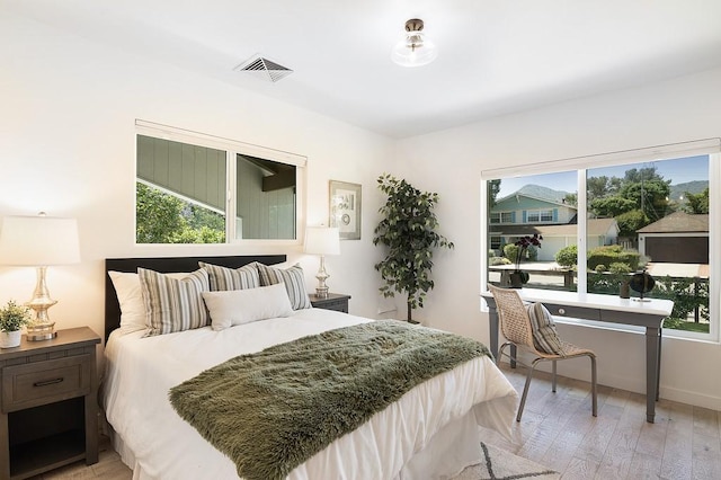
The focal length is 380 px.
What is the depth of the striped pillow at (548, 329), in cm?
274.2
